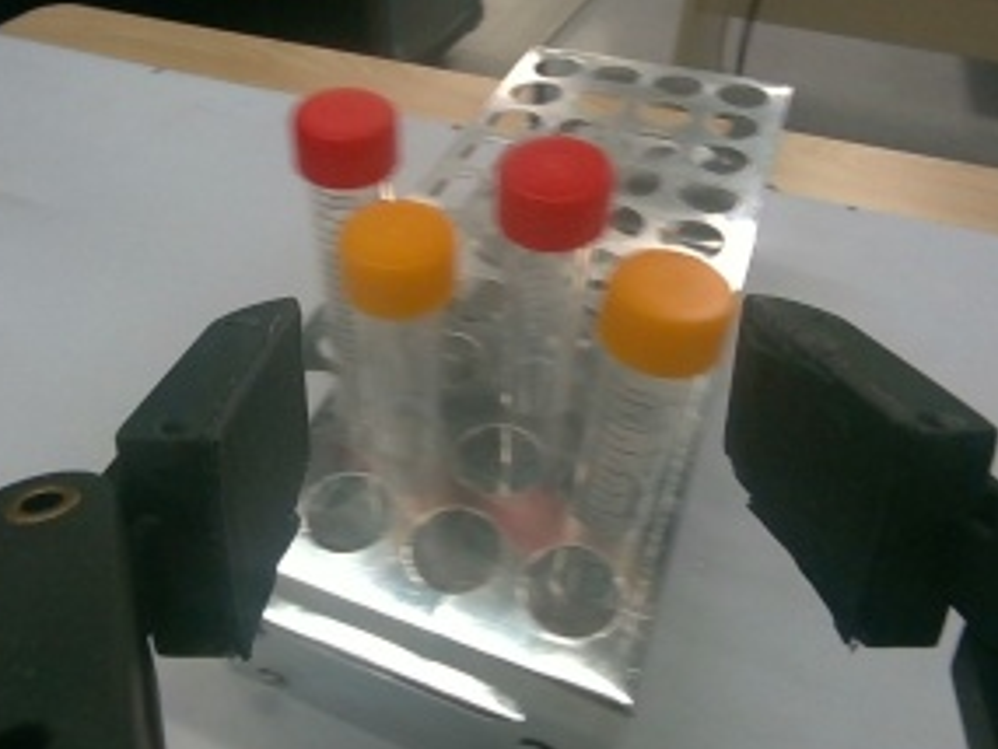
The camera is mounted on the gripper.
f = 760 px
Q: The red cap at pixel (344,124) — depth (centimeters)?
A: 14.3 centimeters
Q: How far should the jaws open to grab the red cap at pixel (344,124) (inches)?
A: 0.7 inches
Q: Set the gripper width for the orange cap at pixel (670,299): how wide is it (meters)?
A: 0.018 meters
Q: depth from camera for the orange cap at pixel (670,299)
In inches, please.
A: 4.6 inches
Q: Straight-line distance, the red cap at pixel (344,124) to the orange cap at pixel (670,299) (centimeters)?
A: 7.0 centimeters
